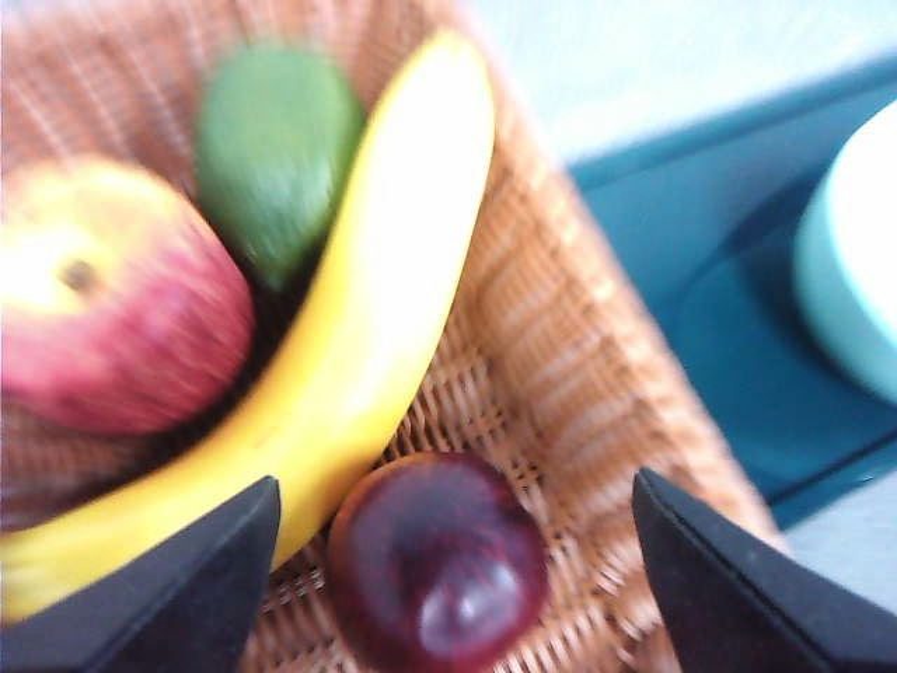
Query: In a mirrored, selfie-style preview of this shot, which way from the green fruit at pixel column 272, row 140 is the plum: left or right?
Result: left
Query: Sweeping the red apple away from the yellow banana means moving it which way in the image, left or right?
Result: left
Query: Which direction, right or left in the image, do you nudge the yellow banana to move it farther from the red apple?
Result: right
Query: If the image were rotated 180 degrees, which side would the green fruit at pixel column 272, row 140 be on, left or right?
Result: right
